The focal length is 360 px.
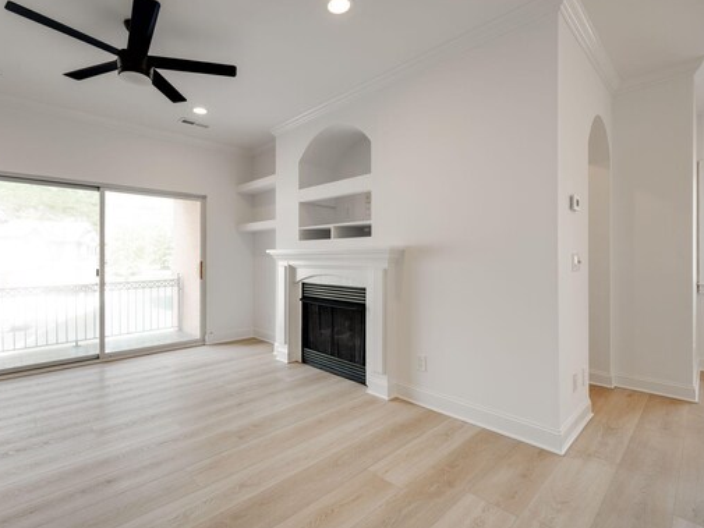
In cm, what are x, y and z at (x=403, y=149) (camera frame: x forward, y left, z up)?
(318, -44, 102)

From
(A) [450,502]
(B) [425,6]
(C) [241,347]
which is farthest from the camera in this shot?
(C) [241,347]

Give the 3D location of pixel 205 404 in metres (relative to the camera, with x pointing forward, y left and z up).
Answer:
(2.91, 1.25, -1.19)

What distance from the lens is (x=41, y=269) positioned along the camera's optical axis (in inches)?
148

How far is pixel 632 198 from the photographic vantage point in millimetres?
3604

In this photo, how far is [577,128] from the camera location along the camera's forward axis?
2735 mm

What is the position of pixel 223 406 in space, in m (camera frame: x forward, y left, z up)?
(2.90, 1.09, -1.18)

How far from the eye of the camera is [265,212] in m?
5.30

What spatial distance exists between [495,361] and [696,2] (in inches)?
106

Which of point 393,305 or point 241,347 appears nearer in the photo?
point 393,305

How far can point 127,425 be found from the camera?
2513 millimetres

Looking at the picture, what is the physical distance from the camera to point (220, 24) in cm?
242

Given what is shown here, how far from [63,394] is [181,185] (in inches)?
111

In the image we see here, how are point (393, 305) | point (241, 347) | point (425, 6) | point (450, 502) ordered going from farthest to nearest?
point (241, 347) > point (393, 305) > point (425, 6) > point (450, 502)

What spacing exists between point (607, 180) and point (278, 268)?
3549 millimetres

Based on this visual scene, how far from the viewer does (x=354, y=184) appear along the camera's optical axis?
362 centimetres

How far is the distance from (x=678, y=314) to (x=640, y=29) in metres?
2.37

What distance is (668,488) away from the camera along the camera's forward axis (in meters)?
2.14

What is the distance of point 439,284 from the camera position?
9.72 feet

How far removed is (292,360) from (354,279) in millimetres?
1414

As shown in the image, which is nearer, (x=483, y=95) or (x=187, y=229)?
(x=483, y=95)

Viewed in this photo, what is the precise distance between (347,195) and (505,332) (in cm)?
219
